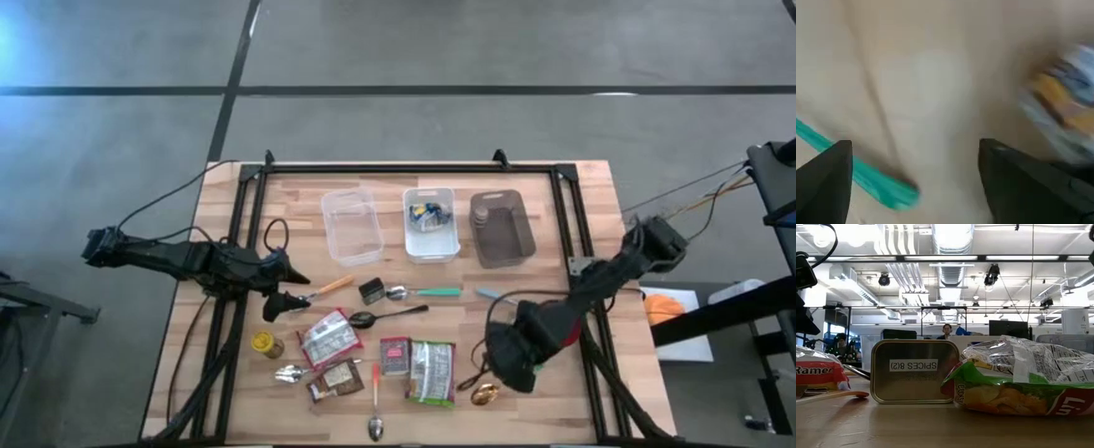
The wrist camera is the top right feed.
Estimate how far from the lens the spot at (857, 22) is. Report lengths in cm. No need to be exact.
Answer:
14 cm.
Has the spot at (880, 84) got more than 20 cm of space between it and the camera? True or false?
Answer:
false
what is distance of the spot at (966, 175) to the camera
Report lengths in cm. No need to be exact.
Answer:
It's 20 cm away.
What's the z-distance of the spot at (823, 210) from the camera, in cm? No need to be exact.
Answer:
Approximately 7 cm.
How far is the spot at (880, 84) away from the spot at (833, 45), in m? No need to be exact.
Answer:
I get 0.03 m.
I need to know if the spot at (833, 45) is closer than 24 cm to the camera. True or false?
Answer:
true
